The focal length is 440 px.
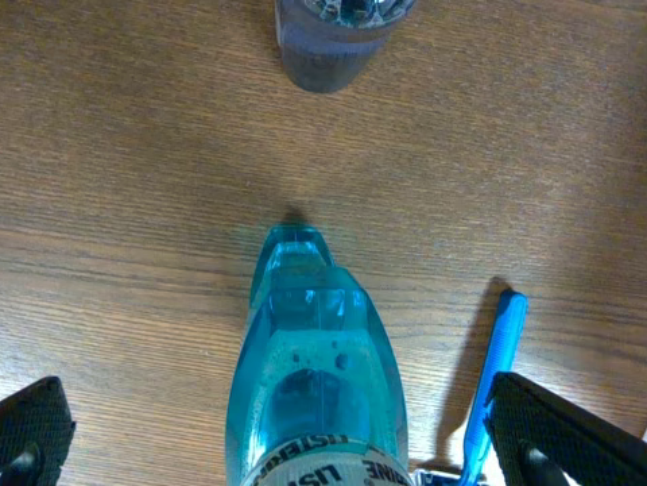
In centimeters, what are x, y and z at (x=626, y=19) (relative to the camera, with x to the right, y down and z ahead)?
(14.1, -10.4, 21.6)

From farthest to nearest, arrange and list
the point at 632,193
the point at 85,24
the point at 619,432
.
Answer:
1. the point at 632,193
2. the point at 85,24
3. the point at 619,432

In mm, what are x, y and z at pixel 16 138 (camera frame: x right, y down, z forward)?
(-144, -49, 193)

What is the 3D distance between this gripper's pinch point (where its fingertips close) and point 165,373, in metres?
0.144

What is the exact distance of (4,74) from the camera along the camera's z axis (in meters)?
0.188

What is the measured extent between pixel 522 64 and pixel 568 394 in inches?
6.69

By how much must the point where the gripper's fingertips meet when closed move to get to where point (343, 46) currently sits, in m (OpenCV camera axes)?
(0.015, -0.094, 0.041)

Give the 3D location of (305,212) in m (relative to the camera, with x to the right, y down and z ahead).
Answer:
(-0.009, -0.015, 0.214)

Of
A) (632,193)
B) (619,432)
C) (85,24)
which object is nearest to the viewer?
(619,432)

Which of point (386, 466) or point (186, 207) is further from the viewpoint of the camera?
point (186, 207)

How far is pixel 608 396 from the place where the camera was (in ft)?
0.798

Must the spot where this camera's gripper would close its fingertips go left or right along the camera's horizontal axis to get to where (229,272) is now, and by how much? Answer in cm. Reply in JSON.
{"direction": "left", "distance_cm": 3.7}

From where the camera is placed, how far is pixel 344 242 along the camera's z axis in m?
0.217

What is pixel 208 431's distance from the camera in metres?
0.223

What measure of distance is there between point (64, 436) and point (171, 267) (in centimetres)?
12.6

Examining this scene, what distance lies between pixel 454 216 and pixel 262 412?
0.539ft

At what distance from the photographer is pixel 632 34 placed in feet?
0.712

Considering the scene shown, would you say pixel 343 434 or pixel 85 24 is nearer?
pixel 343 434

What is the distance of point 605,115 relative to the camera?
0.221 meters

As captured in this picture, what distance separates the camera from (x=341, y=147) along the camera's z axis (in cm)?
21.2

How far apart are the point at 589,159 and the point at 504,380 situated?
174 millimetres

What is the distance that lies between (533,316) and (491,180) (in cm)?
7.4

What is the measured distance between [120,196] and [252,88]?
0.267 feet

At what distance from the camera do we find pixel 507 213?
22.3cm

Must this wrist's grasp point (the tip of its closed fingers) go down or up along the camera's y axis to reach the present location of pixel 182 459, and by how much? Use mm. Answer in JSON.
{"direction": "down", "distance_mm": 80}

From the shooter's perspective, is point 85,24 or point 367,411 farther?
point 85,24

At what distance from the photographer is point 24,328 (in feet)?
0.673
